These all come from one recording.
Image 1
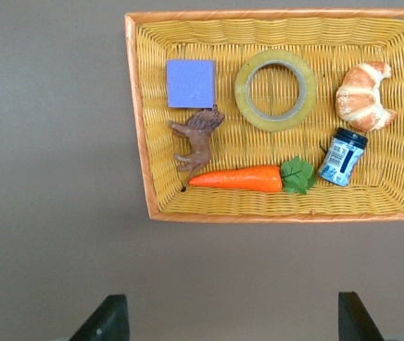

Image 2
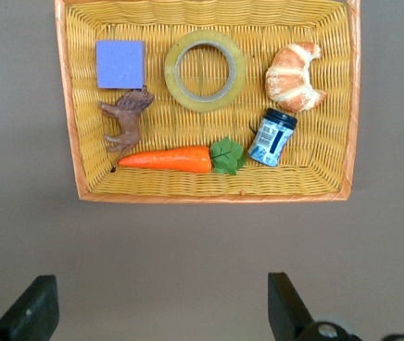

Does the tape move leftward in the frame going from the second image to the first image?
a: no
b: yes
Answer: a: no
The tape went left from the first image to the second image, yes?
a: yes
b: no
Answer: a: yes
